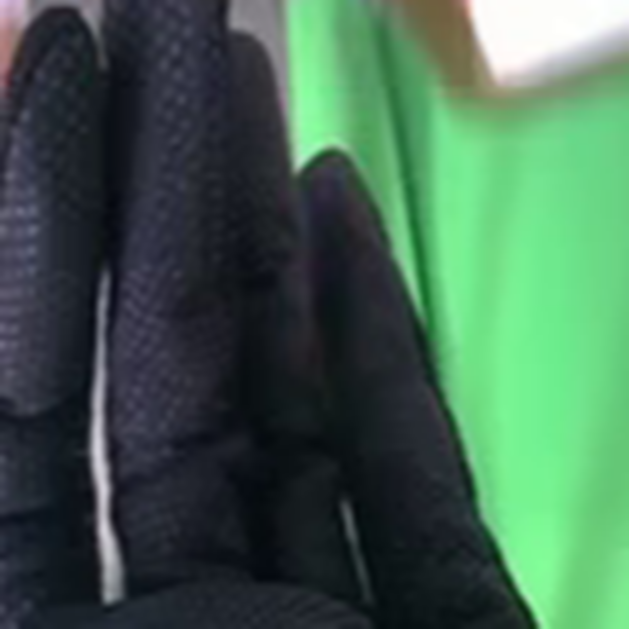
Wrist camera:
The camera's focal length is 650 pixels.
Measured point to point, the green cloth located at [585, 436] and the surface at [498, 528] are 0.18 metres apart.
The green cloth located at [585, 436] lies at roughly 1.17 metres from the camera.
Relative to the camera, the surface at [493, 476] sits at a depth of 1.24 metres.
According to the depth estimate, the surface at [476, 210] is 1.29 metres from the camera.
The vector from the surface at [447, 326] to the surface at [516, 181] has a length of 0.20 metres.
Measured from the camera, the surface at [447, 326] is 1.30 metres away.
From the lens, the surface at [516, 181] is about 1.26 metres away.
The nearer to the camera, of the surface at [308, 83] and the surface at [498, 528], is the surface at [498, 528].
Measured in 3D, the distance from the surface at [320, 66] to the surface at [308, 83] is 0.04 metres.
